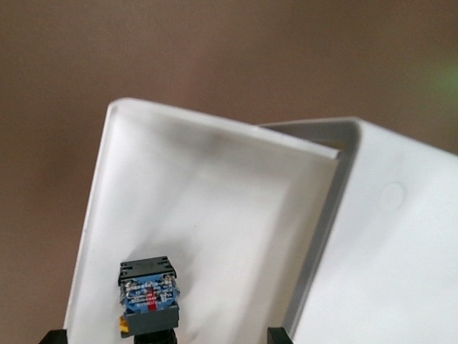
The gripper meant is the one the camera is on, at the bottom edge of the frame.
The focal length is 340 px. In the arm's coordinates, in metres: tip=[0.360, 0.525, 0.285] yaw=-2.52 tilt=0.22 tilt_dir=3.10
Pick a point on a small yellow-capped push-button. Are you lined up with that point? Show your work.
Small yellow-capped push-button: pixel (149, 322)
Where the gripper would land: (159, 294)
Error right in the image ≈ -0.007 m
Error up in the image ≈ -0.016 m
Image right, in the arm's axes = (cos(yaw), sin(yaw)) = (cos(-2.52), sin(-2.52)) = (-0.813, -0.582)
Image up, in the arm's axes = (-sin(yaw), cos(yaw)) = (0.582, -0.813)
Move = error right * image right + error up * image up = -0.007 * (-0.813, -0.582) + (-0.016) * (0.582, -0.813) = (-0.004, 0.017) m
Target = tip + move = (0.360, 0.525) + (-0.004, 0.017) = (0.356, 0.542) m
Length of the move = sqrt((-0.004)^2 + 0.017^2) = 0.017 m
Lined up (within 0.02 m)? 0.017 < 0.02, so yes
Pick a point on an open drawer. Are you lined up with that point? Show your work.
Open drawer: pixel (205, 210)
Where the gripper would land: (159, 294)
Error right in the image ≈ 0.034 m
Error up in the image ≈ 0.044 m
Image right, in the arm's axes = (cos(yaw), sin(yaw)) = (cos(-2.52), sin(-2.52)) = (-0.813, -0.582)
Image up, in the arm's axes = (-sin(yaw), cos(yaw)) = (0.582, -0.813)
Move = error right * image right + error up * image up = 0.034 * (-0.813, -0.582) + 0.044 * (0.582, -0.813) = (-0.002, -0.056) m
Target = tip + move = (0.360, 0.525) + (-0.002, -0.056) = (0.358, 0.469) m
Length of the move = sqrt((-0.002)^2 + (-0.056)^2) = 0.056 m
Lined up (within 0.02 m)? 0.056 >= 0.02, so no
